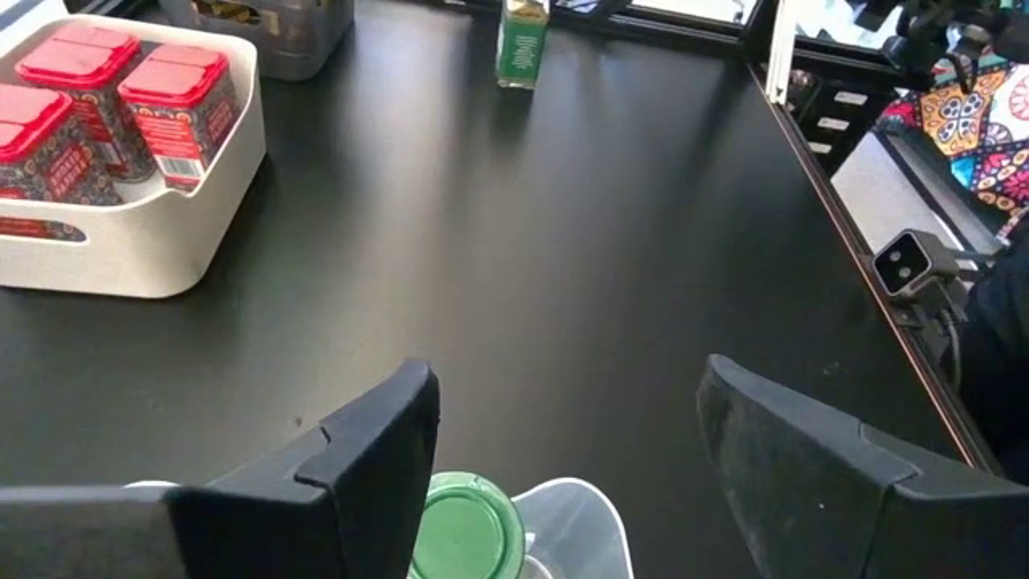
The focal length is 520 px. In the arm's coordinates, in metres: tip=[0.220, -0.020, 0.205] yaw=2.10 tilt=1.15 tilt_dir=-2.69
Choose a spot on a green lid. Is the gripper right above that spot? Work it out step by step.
Green lid: at (470, 547)
Going straight down, the gripper lands at: (512, 535)
Error right in the picture ~ -0.013 m
Error up in the picture ~ -0.005 m
Picture right, in the arm's axes = (cos(yaw), sin(yaw)) = (cos(2.10), sin(2.10)) = (-0.505, 0.863)
Picture up, in the arm's axes = (-sin(yaw), cos(yaw)) = (-0.863, -0.505)
Move = error right * picture right + error up * picture up = -0.013 * (-0.505, 0.863) + (-0.005) * (-0.863, -0.505) = (0.011, -0.009) m
Goal = tip + move = (0.220, -0.020) + (0.011, -0.009) = (0.231, -0.029) m
Length of the move = sqrt(0.011**2 + (-0.009)**2) = 0.014 m
Lined up (within 0.02 m)? 0.014 < 0.02, so yes
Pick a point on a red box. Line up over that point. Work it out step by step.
Red box: at (177, 90)
Going straight down, the gripper lands at: (512, 535)
Error right in the picture ~ -0.214 m
Error up in the picture ~ 0.256 m
Picture right, in the arm's axes = (cos(yaw), sin(yaw)) = (cos(2.10), sin(2.10)) = (-0.505, 0.863)
Picture up, in the arm's axes = (-sin(yaw), cos(yaw)) = (-0.863, -0.505)
Move = error right * picture right + error up * picture up = -0.214 * (-0.505, 0.863) + 0.256 * (-0.863, -0.505) = (-0.113, -0.314) m
Goal = tip + move = (0.220, -0.020) + (-0.113, -0.314) = (0.107, -0.334) m
Length of the move = sqrt((-0.113)**2 + (-0.314)**2) = 0.334 m
Lined up before moving (within 0.02 m)? 0.334 >= 0.02, so no
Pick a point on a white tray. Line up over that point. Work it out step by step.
White tray: at (140, 258)
Going straight down, the gripper lands at: (512, 535)
Error right in the picture ~ -0.208 m
Error up in the picture ~ 0.162 m
Picture right, in the arm's axes = (cos(yaw), sin(yaw)) = (cos(2.10), sin(2.10)) = (-0.505, 0.863)
Picture up, in the arm's axes = (-sin(yaw), cos(yaw)) = (-0.863, -0.505)
Move = error right * picture right + error up * picture up = -0.208 * (-0.505, 0.863) + 0.162 * (-0.863, -0.505) = (-0.035, -0.261) m
Goal = tip + move = (0.220, -0.020) + (-0.035, -0.261) = (0.185, -0.281) m
Length of the move = sqrt((-0.035)**2 + (-0.261)**2) = 0.263 m
Lined up before moving (within 0.02 m)? 0.263 >= 0.02, so no
